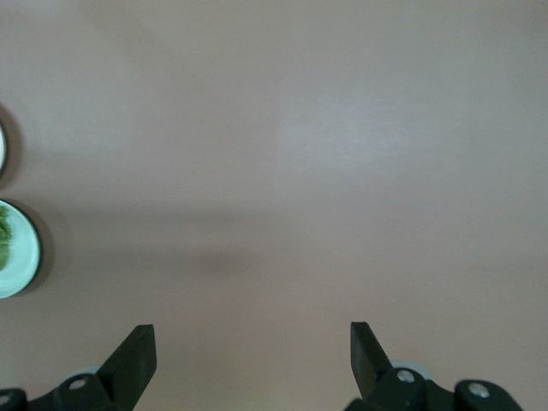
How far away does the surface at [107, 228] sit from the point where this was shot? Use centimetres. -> Roughly 63.6 centimetres.
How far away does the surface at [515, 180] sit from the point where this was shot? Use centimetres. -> Roughly 59.9 centimetres.
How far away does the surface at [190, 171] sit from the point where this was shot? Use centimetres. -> Roughly 61.8 centimetres.
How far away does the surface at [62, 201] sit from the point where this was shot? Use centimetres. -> Roughly 63.2 centimetres.
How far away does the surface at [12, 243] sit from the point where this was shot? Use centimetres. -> Roughly 63.4 centimetres.
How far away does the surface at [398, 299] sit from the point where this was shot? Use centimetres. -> Roughly 63.6 centimetres.
